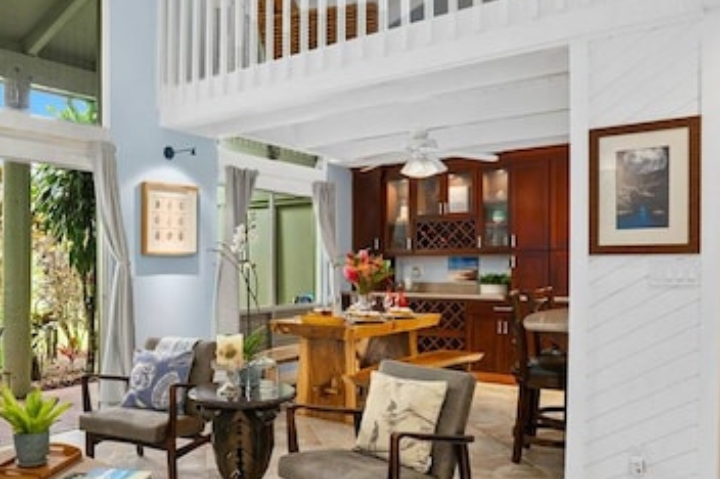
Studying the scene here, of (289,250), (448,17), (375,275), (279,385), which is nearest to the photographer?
(279,385)

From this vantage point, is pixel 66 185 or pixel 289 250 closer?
pixel 66 185

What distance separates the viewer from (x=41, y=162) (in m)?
4.67

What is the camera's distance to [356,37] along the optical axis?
14.6 feet

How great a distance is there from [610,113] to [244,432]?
8.45ft

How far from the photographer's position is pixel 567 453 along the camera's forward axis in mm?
3781

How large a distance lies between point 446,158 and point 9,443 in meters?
5.52

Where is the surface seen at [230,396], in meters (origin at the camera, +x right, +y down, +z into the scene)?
(-0.66, 0.80, 3.16)

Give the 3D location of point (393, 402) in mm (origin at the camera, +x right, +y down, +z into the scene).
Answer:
(147, 770, 3048)

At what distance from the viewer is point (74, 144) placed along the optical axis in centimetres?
489

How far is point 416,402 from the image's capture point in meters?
2.99

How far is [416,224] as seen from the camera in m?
8.16

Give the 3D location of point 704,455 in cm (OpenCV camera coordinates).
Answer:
(169, 109, 344)

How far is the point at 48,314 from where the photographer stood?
252 inches

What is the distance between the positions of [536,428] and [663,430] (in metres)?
1.20

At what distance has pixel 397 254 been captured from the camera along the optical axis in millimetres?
8257

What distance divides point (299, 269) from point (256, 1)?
3.65 m

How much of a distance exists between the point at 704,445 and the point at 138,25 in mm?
5011

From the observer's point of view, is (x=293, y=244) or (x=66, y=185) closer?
(x=66, y=185)

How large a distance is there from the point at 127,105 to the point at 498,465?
400 cm

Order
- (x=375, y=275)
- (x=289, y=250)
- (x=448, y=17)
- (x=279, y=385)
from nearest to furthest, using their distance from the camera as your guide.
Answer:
(x=279, y=385) → (x=448, y=17) → (x=375, y=275) → (x=289, y=250)

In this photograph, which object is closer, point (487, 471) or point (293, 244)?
point (487, 471)

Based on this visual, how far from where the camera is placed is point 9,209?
5.74m
